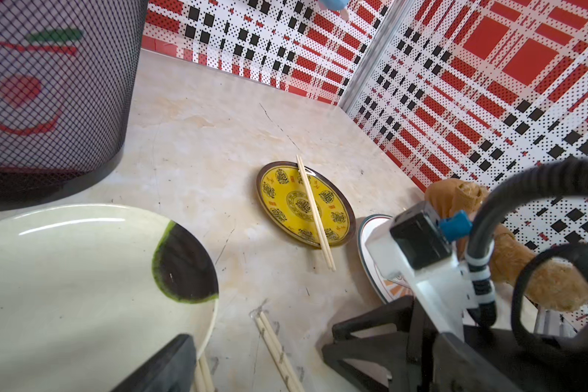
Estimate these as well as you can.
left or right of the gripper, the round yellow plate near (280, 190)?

left

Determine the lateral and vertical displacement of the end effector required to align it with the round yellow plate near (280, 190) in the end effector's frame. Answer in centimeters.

4.5 cm left; 5.4 cm down

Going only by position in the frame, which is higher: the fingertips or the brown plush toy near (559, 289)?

the brown plush toy near (559, 289)

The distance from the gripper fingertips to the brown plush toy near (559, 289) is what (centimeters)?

43.1 cm

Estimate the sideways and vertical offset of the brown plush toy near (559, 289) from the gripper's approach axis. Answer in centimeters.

34.3 cm right; 17.0 cm down

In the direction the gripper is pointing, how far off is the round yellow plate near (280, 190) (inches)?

10.2 in

